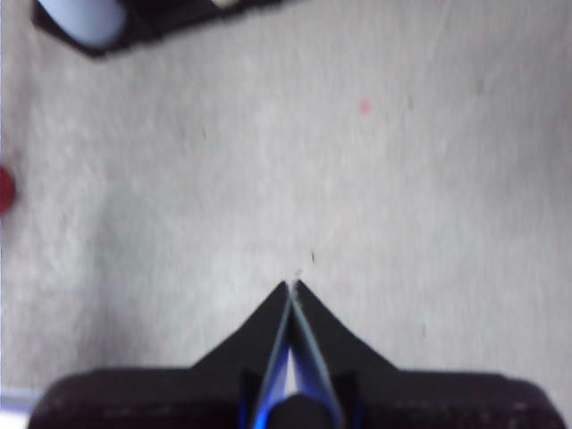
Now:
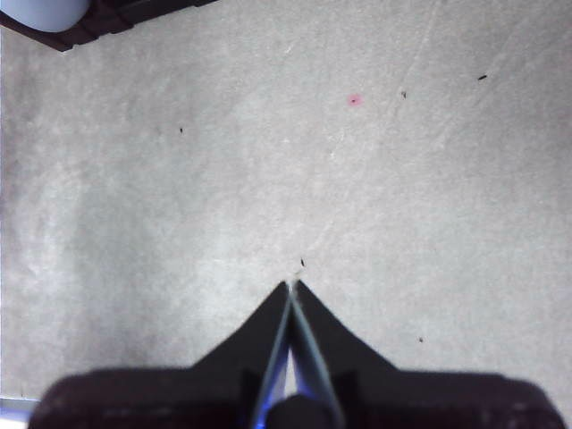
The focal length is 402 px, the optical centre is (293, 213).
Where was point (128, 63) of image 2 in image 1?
[157, 73]
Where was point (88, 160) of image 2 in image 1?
[115, 161]
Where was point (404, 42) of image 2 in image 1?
[411, 58]
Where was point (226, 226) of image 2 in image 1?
[242, 223]
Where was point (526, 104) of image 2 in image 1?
[521, 113]
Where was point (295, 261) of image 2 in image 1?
[306, 256]
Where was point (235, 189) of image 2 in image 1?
[251, 189]
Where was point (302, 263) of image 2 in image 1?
[312, 257]
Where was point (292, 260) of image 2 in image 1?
[303, 255]
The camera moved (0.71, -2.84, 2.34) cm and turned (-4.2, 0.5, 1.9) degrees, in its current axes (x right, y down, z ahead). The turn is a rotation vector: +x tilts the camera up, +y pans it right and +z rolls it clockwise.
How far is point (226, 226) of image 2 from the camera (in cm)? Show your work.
In image 1: (242, 223)
Lens distortion: small
With the camera's turn undone = (242, 223) rotated by (4.2, -0.5, -1.9) degrees = (238, 195)
Shift in y = 195 − 226 = -31 px
Pixels from centre = 195 − 213 = -18 px
Depth = (focal length × move down − pixels from centre × move ahead) ÷ shift = (402 × (-2.84) − (-18) × 2.34) ÷ (-31) = (-1141.68 − (-42.12)) ÷ (-31) = -1099.56 ÷ (-31) = 35.5 cm
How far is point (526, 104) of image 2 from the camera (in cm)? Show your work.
In image 1: (521, 113)
Lens distortion: small
With the camera's turn undone = (521, 113) rotated by (4.2, -0.5, -1.9) degrees = (517, 74)
Shift in y = 74 − 104 = -30 px
Pixels from centre = 74 − 213 = -139 px
Depth = (focal length × move down − pixels from centre × move ahead) ÷ shift = (402 × (-2.84) − (-139) × 2.34) ÷ (-30) = (-1141.68 − (-325.26)) ÷ (-30) = -816.42 ÷ (-30) = 27.2 cm
